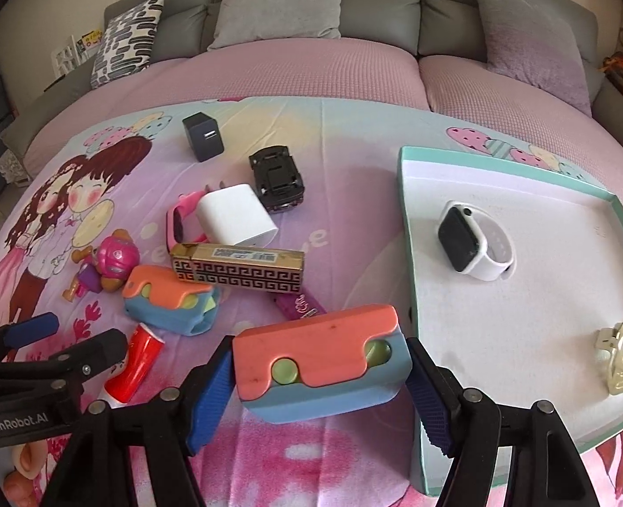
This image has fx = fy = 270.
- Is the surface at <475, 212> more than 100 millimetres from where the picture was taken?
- yep
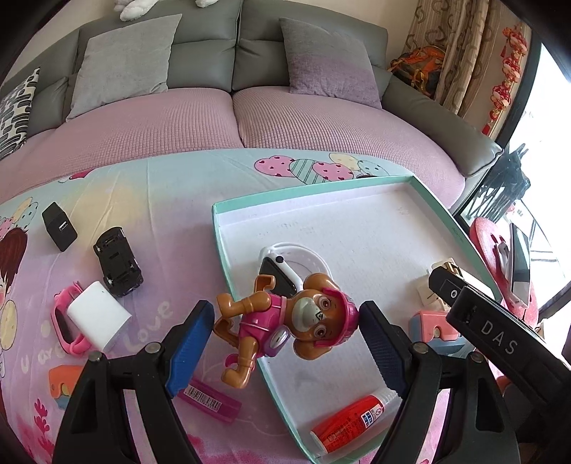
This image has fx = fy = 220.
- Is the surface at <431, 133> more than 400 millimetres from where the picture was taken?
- yep
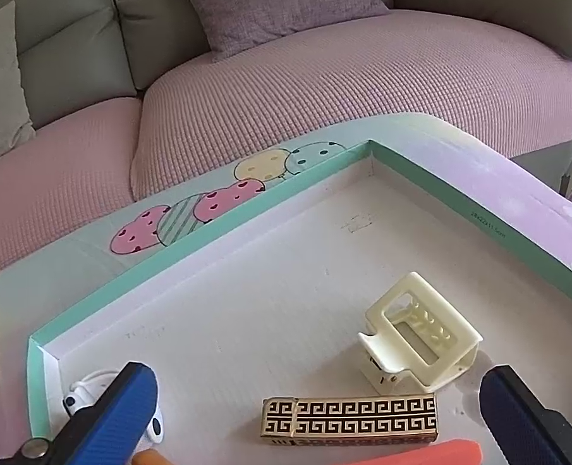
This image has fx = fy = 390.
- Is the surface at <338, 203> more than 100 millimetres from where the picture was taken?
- yep
